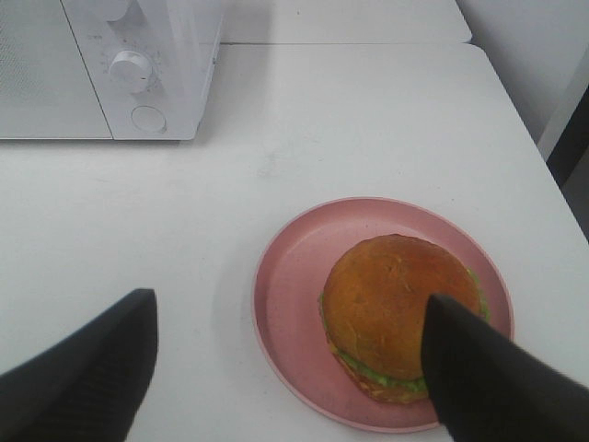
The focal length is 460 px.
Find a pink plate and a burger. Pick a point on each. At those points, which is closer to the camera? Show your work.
Pink plate: pixel (294, 277), depth ≈ 40.6 cm
Burger: pixel (400, 308), depth ≈ 28.6 cm
Depths: 28.6 < 40.6
Closer to the camera: burger
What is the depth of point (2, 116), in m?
0.498
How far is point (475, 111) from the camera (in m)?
0.581
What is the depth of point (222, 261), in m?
0.427
